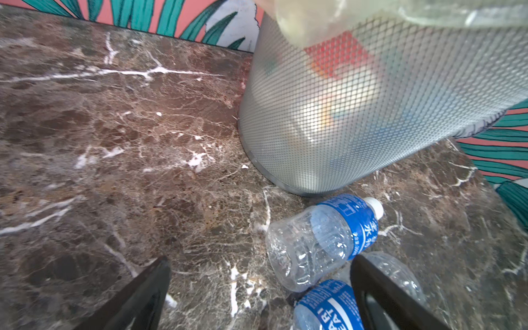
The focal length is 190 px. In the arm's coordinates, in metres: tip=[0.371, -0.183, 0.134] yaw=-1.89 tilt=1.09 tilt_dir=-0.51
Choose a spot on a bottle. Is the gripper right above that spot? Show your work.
Bottle: at (312, 241)
Where the gripper would land: (217, 280)
Gap right in the picture ≈ 0.078 m
Gap up in the picture ≈ 0.027 m
Picture right, in the arm's axes = (cos(yaw), sin(yaw)) = (cos(-1.89), sin(-1.89)) = (-0.314, -0.949)
Picture up, in the arm's axes = (-sin(yaw), cos(yaw)) = (0.949, -0.314)
Move = gap right * picture right + gap up * picture up = 0.078 * (-0.314, -0.949) + 0.027 * (0.949, -0.314) = (0.001, -0.082) m
Goal = tip + move = (0.371, -0.183) + (0.001, -0.082) = (0.372, -0.265) m
Distance to move = sqrt(0.001^2 + (-0.082)^2) = 0.082 m
Lined up (within 0.02 m)? 0.082 >= 0.02, so no
